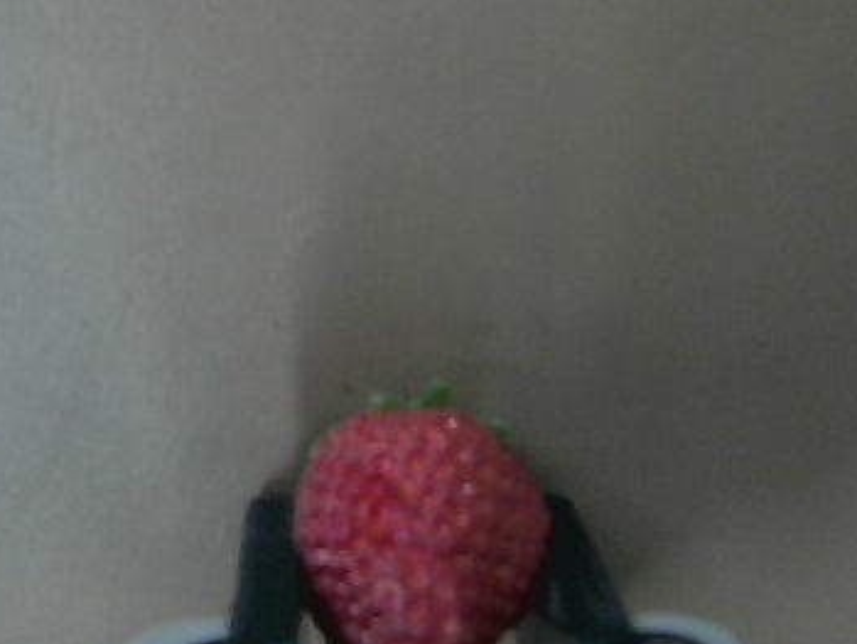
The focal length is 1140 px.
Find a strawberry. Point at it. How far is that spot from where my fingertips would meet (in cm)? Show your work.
Where the fingertips would meet: at (409, 569), depth ≈ 16.0 cm
Strawberry: at (421, 522), depth ≈ 12.9 cm
Forward = object depth − fingertip depth = 12.9 − 16.0 = -3.1 cm
Right of the fingertips ≈ -0.1 cm
Down from the fingertips ≈ -1.6 cm
Straight-line distance = √(forward² + right² + down²) = √((-3.1)² + (-0.1)² + (-1.6)²) = 3.5 cm
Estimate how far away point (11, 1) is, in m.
0.139
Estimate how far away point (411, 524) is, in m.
0.129
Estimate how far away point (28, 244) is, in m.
0.145
